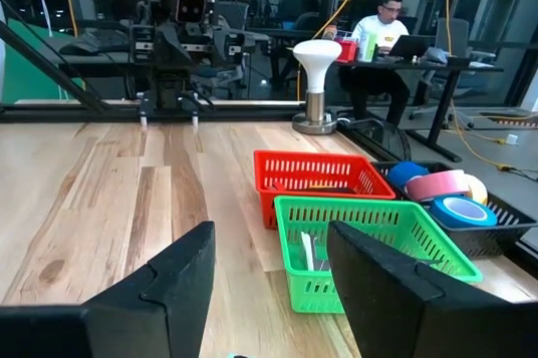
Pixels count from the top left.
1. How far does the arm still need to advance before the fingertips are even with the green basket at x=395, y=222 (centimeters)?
21.2
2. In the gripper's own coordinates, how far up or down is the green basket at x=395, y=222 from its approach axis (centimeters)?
down 11.0
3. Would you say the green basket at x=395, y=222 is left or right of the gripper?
right
